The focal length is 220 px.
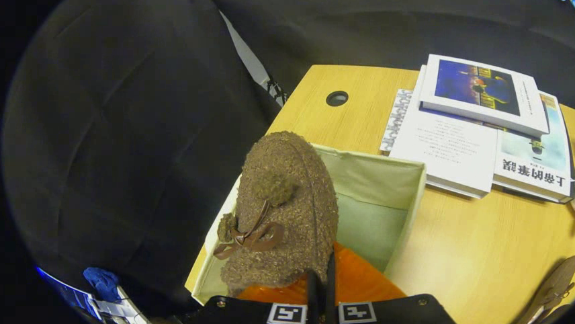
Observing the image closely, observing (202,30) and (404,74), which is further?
(202,30)

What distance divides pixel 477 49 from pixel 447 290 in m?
0.600

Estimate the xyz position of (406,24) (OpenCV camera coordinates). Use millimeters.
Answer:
(277, -398, 387)

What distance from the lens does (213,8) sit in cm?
59.8

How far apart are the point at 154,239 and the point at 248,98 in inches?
31.54

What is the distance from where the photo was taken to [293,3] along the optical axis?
19.49 inches

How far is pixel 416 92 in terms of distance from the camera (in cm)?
34.4

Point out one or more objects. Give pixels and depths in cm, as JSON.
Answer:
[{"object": "open pale fabric storage box", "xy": [403, 204], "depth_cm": 29.4}, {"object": "wooden table", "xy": [491, 245], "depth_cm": 21.4}, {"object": "brown fuzzy shoe", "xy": [283, 210], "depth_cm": 12.4}]

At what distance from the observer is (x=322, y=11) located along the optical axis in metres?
0.484

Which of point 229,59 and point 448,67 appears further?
point 229,59

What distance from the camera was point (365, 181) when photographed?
0.930 ft

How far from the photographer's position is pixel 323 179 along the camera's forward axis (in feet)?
0.443

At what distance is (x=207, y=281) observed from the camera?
0.225 meters

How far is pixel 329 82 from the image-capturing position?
23.35 inches

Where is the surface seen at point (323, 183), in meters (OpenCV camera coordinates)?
(0.022, 0.015, 0.133)

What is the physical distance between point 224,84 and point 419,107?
703 millimetres

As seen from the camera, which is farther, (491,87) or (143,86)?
(143,86)
